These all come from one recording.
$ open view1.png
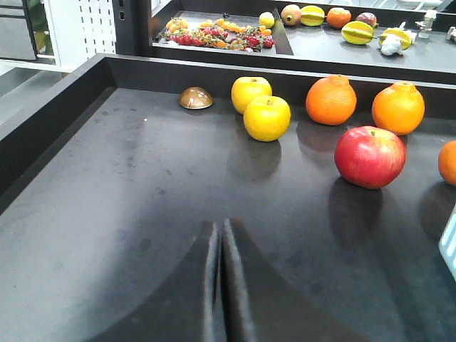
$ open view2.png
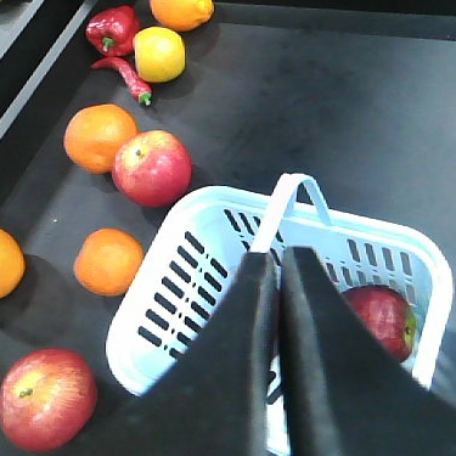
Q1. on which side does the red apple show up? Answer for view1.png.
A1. right

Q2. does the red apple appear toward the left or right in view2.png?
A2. left

